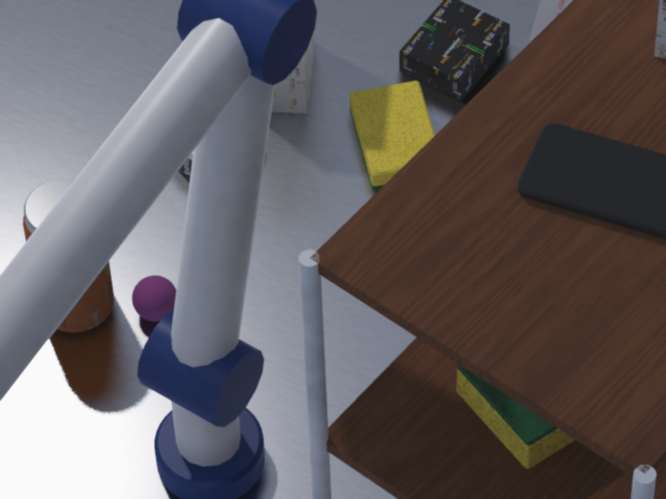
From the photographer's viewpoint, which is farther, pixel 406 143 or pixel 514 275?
pixel 406 143

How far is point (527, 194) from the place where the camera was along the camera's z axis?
2.145m

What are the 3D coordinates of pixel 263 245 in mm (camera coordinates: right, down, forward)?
(-66, -4, 2744)

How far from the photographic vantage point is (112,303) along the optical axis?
2.694 meters

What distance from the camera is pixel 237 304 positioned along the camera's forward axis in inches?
95.04

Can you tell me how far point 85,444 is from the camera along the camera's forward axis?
2613 mm

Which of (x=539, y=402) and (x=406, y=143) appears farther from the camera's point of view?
(x=406, y=143)

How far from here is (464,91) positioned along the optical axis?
284.0 centimetres

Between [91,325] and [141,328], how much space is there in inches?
1.84

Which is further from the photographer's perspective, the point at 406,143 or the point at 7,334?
the point at 406,143

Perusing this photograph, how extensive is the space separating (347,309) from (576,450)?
449mm

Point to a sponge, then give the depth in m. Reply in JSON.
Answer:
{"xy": [390, 127], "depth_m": 2.795}

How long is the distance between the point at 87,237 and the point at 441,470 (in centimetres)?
35.7

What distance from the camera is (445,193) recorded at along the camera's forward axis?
215.6 centimetres

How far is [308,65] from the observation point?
9.280ft

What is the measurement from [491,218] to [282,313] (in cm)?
58.5

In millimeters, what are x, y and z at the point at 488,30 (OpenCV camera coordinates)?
(153, -217, 2860)

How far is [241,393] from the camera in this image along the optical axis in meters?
2.478
